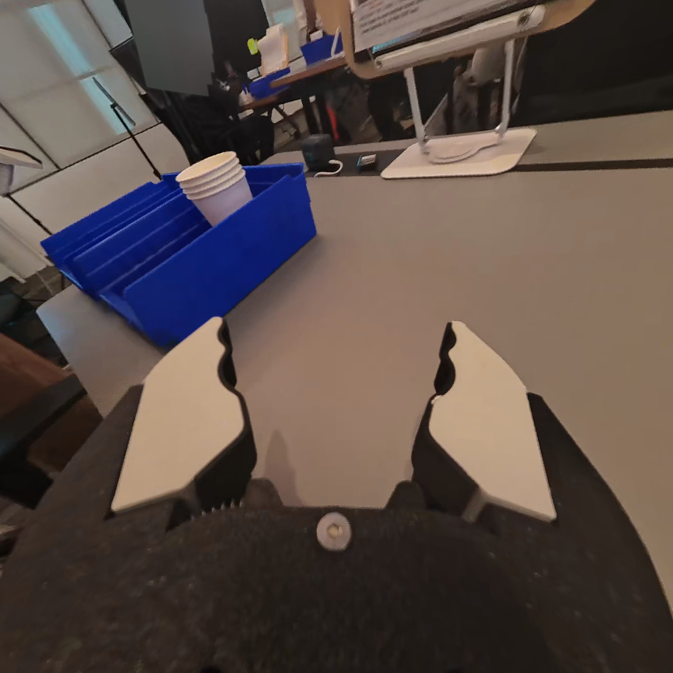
Which one's further back, the white document stand located at (462, 153) or the bare grey table located at (455, 255)?
Answer:
the white document stand
How far is the bare grey table located at (455, 255) located from the surface at (519, 367)?
Answer:
roughly 0.162 m
Work out how far the surface at (327, 135) is from the camera's viewpoint.
Answer:
roughly 0.630 m
How far into the scene is the surface at (473, 82), counting from the camera?
Answer:
roughly 1.401 m
I want to know how far the blue bin located at (218, 269) is from the white document stand located at (462, 153).
Answer:
roughly 0.450 m
How far into the scene is the blue bin located at (218, 269), counting from the camera?
Answer:
roughly 0.343 m
Distance, the surface at (570, 395) to the surface at (327, 135)?
Answer:
roughly 0.679 m
